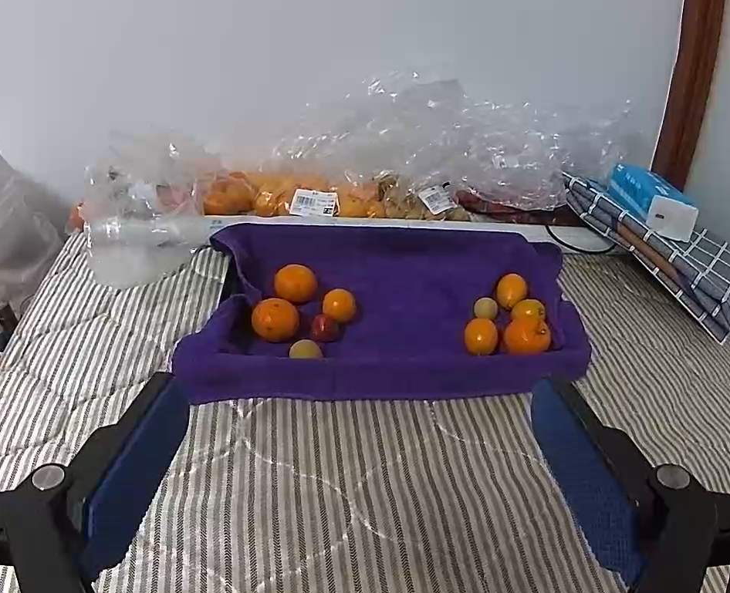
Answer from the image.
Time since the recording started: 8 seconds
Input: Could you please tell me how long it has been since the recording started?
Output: 8 seconds
Input: Say whether the purple towel-lined tray at pixel <407, 270> is located less than 30 cm from the camera that shot this.
Output: no
Input: Would you say the folded checked cloth at pixel <677, 254> is behind the pale green fruit at pixel <305, 348>, depth-wise, from the camera's view?
Output: yes
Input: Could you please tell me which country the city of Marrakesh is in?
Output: Morocco
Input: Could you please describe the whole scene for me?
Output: A purple cloth-lined tray holding two groups of round fruit, mostly orange with a red one and a couple of pale ones, sits on a striped quilted cover. Behind it are clear plastic bags with more orange fruit, along with a blue and white box and a checked cloth on the right. Two dark gripper fingers with blue pads reach in from the lower corners.
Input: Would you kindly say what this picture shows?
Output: It shows two clusters of small fruit in a purple cloth-lined tray on a striped cover, with gripper fingers on either side and plastic bags behind.
